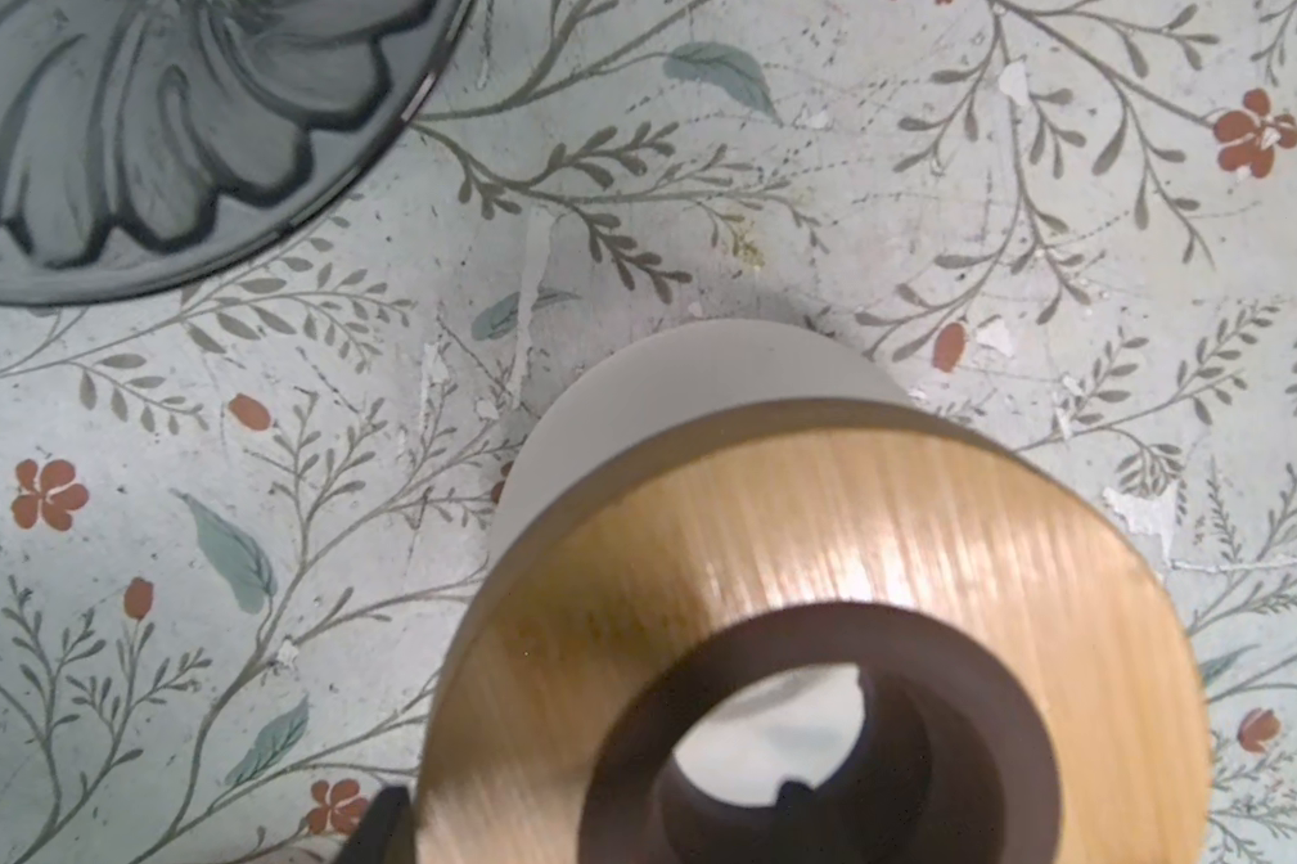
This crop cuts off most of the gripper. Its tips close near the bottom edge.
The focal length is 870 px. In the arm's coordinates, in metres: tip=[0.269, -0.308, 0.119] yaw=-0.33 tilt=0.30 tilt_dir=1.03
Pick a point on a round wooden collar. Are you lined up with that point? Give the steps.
Round wooden collar: at (797, 531)
Going straight down, the gripper lands at: (576, 808)
Error right in the picture ≈ 0.024 m
Error up in the picture ≈ 0.031 m
Picture right, in the arm's axes = (cos(yaw), sin(yaw)) = (cos(-0.33), sin(-0.33)) = (0.946, -0.324)
Picture up, in the arm's axes = (-sin(yaw), cos(yaw)) = (0.324, 0.946)
Move = error right × picture right + error up × picture up = 0.024 × (0.946, -0.324) + 0.031 × (0.324, 0.946) = (0.033, 0.022) m
New position = tip + move = (0.269, -0.308) + (0.033, 0.022) = (0.302, -0.286) m
Distance to move = √(0.033² + 0.022²) = 0.040 m
Lined up (within 0.02 m)? 0.040 ≥ 0.02, so no
